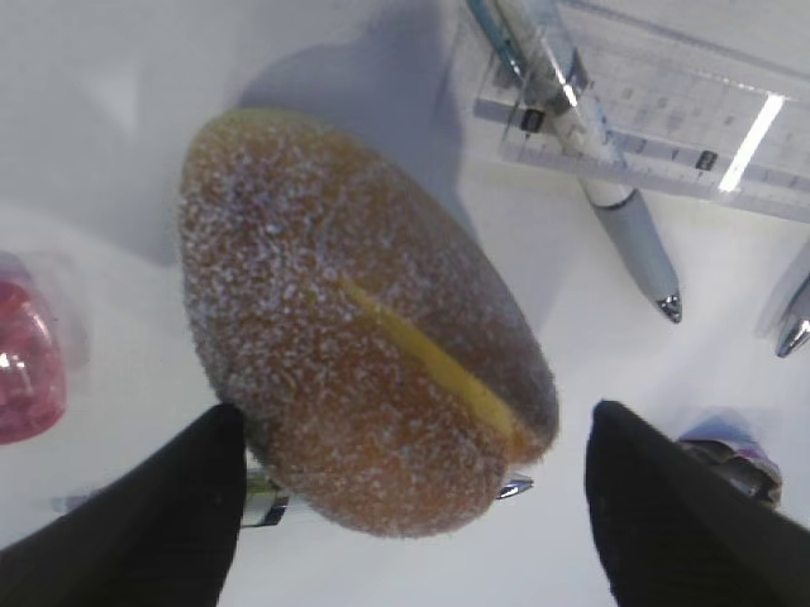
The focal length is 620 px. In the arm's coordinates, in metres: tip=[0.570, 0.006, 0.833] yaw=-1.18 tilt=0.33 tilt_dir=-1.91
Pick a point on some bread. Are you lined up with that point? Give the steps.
Bread: at (361, 368)
Where the gripper would land: (417, 447)
Offset right in the image ≈ -0.011 m
Offset up in the image ≈ 0.024 m
Image right, in the arm's axes = (cos(yaw), sin(yaw)) = (cos(-1.18), sin(-1.18)) = (0.381, -0.925)
Image up, in the arm's axes = (-sin(yaw), cos(yaw)) = (0.925, 0.381)
Move = offset right × image right + offset up × image up = -0.011 × (0.381, -0.925) + 0.024 × (0.925, 0.381) = (0.018, 0.019) m
New position = tip + move = (0.570, 0.006) + (0.018, 0.019) = (0.588, 0.025) m
Length of the move = √(0.018² + 0.019²) = 0.026 m
Lined up (within 0.02 m)? 0.026 ≥ 0.02, so no
